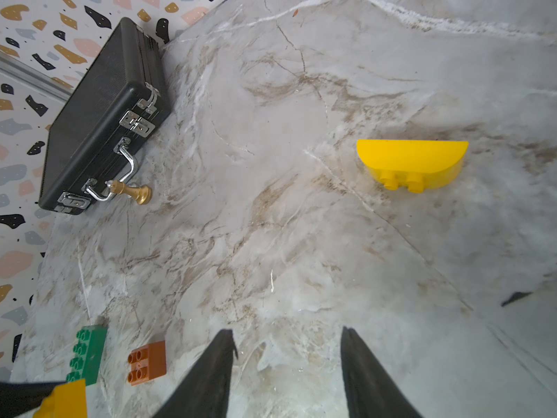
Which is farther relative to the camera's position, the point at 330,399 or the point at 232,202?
the point at 232,202

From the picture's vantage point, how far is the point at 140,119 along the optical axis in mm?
363

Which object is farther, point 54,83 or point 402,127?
point 54,83

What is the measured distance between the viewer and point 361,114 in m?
0.200

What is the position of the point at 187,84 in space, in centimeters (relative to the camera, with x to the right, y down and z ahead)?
(-14.3, -18.5, 37.7)

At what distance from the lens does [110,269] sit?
0.372 m

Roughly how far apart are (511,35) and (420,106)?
67 millimetres

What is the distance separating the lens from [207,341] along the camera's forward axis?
0.236m

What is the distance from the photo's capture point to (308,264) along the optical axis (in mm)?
196

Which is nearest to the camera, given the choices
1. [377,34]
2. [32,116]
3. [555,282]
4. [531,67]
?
[555,282]

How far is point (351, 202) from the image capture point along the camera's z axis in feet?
0.617

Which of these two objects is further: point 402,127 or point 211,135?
point 211,135

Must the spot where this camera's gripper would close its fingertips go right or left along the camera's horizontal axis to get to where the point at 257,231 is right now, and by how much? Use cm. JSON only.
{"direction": "left", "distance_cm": 2.5}

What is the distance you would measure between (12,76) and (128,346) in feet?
2.257

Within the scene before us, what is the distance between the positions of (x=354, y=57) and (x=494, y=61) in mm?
107

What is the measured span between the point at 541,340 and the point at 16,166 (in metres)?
0.897

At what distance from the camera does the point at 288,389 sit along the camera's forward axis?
18.2 centimetres

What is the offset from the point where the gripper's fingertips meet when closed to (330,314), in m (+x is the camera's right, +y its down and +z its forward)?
(0.035, 0.025, 0.082)

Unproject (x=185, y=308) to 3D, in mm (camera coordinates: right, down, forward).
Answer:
(-102, 103, 264)

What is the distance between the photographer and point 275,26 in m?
0.292

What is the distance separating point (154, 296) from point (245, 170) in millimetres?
188

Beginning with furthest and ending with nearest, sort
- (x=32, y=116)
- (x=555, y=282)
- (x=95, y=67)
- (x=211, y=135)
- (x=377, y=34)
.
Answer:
(x=32, y=116) → (x=95, y=67) → (x=211, y=135) → (x=377, y=34) → (x=555, y=282)

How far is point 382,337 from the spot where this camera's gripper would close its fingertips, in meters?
0.094

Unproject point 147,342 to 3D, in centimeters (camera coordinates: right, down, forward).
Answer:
(-15.4, 14.7, 28.4)

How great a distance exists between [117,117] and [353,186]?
356 mm

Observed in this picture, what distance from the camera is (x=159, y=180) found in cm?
35.4

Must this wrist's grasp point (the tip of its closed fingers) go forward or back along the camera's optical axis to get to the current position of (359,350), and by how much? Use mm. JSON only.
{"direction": "back", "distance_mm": 18}
